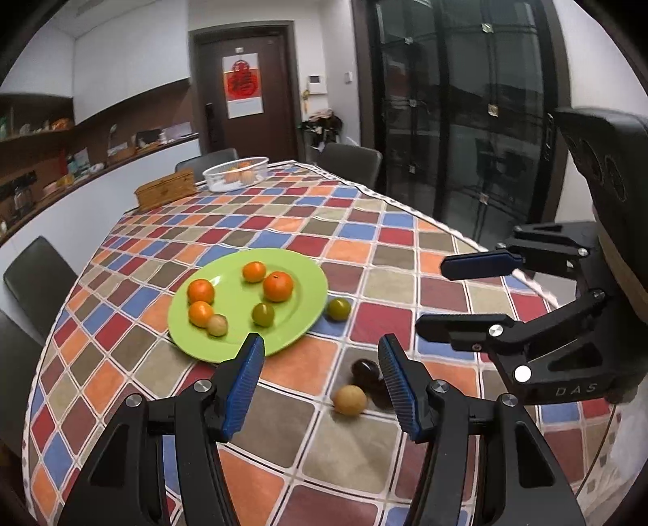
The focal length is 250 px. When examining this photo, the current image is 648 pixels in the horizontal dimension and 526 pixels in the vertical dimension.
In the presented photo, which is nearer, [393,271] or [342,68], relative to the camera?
[393,271]

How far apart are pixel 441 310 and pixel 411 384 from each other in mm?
242

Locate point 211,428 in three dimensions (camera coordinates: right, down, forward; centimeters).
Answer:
(-3.5, 4.9, 6.3)

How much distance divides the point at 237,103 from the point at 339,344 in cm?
245.9

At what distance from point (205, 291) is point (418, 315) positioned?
27.4 cm

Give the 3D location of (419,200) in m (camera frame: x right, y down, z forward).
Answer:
(0.724, -0.544, 1.676)

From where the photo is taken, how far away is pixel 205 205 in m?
0.713

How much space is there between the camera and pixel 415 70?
1.138m

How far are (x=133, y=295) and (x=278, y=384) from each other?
1.087 feet

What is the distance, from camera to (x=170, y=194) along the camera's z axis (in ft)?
2.646

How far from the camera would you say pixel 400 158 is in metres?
1.706

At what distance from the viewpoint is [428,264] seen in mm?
372

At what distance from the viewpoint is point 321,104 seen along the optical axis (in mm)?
2015

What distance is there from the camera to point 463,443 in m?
0.049

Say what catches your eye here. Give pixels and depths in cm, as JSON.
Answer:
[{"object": "green plate", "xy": [235, 336], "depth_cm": 27.4}, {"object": "wooden box", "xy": [166, 189], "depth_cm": 78.9}, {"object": "green fruit", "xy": [263, 314], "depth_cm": 27.2}, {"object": "checked cloth", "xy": [405, 243], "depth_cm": 42.9}, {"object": "small tan fruit", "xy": [217, 325], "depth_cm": 26.0}]

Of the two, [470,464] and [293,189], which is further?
[293,189]

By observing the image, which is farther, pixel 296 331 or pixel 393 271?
pixel 393 271

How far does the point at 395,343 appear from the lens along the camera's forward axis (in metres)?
0.108
